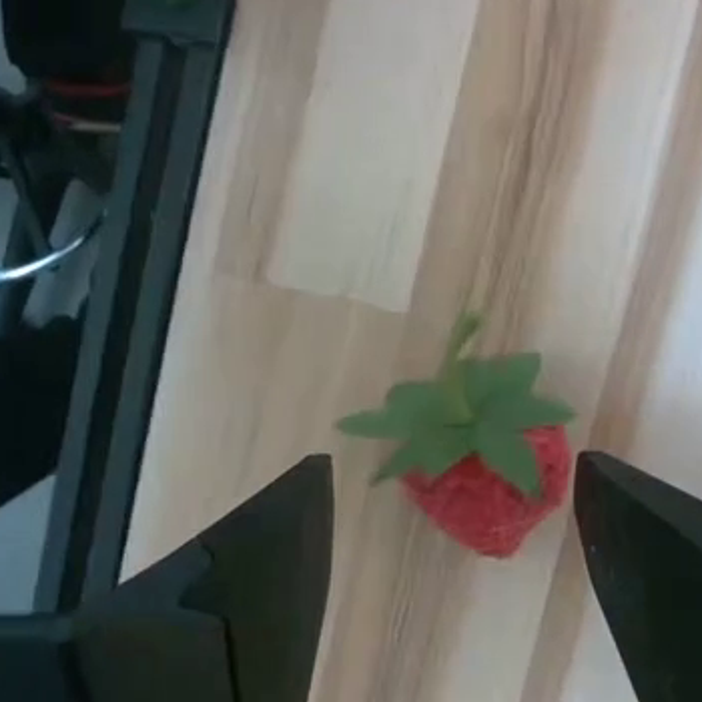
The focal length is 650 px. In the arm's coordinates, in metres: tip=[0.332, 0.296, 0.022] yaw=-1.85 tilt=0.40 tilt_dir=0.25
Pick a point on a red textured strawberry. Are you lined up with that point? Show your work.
Red textured strawberry: at (482, 458)
Where the gripper would land: (459, 470)
Offset right in the picture ~ 0.005 m
Offset up in the picture ~ 0.002 m
Picture right, in the arm's axes = (cos(yaw), sin(yaw)) = (cos(-1.85), sin(-1.85)) = (-0.276, -0.961)
Picture up, in the arm's axes = (-sin(yaw), cos(yaw)) = (0.961, -0.276)
Move = offset right * picture right + offset up * picture up = 0.005 * (-0.276, -0.961) + 0.002 * (0.961, -0.276) = (0.001, -0.005) m
New position = tip + move = (0.332, 0.296) + (0.001, -0.005) = (0.333, 0.291) m
Length of the move = sqrt(0.001**2 + (-0.005)**2) = 0.005 m
Lined up (within 0.02 m)? 0.005 < 0.02, so yes
